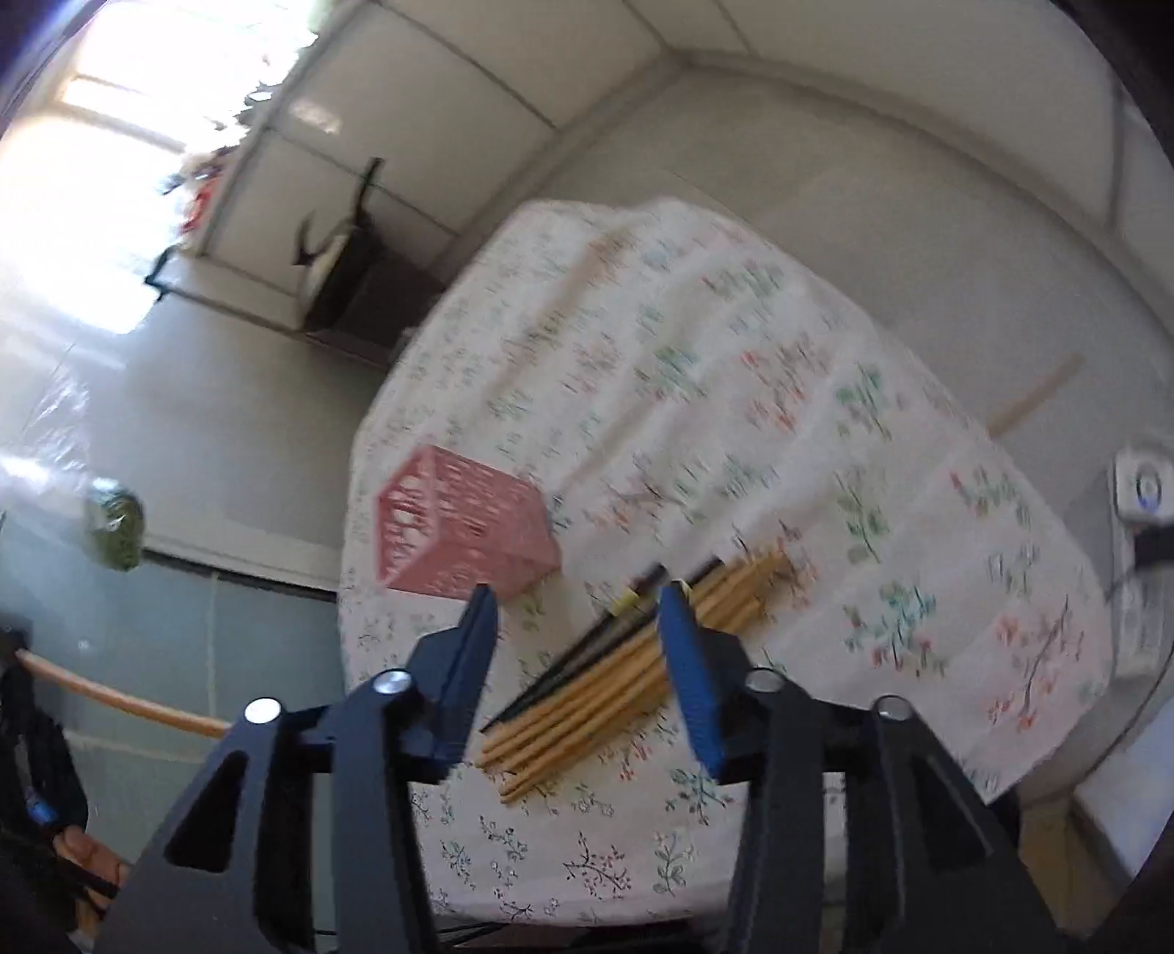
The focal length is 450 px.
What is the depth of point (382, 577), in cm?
26.3
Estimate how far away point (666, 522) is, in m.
0.26
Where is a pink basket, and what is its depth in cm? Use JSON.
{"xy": [461, 521], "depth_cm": 25.0}
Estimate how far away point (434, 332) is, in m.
0.52
